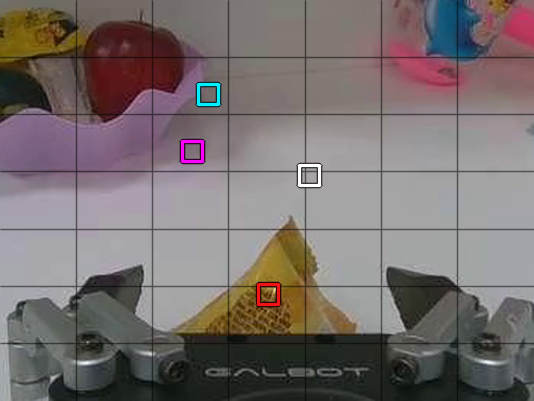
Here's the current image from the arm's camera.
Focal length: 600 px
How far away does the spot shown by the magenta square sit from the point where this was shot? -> The spot shown by the magenta square sits about 0.431 m away.
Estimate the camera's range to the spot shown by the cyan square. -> The camera is 0.531 m from the spot shown by the cyan square.
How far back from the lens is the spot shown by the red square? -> It's about 0.197 m away.
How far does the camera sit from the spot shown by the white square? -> 0.404 m from the camera.
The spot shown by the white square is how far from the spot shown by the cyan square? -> approx 0.169 m
